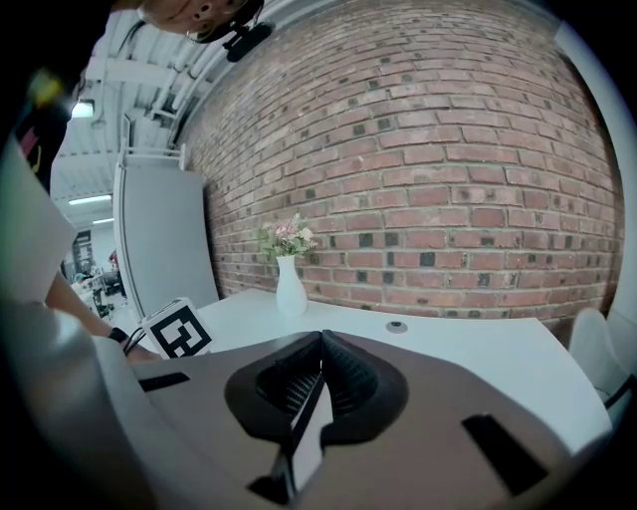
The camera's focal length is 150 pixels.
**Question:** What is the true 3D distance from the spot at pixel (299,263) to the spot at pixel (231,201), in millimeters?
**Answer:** 591 mm

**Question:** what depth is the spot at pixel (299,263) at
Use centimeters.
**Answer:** 62 cm

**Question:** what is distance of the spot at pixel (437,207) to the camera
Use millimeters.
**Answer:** 349 mm

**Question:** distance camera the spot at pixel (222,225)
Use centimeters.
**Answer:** 89 cm

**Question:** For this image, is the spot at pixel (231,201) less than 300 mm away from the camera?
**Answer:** no

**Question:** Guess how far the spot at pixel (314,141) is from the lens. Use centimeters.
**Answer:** 48 cm

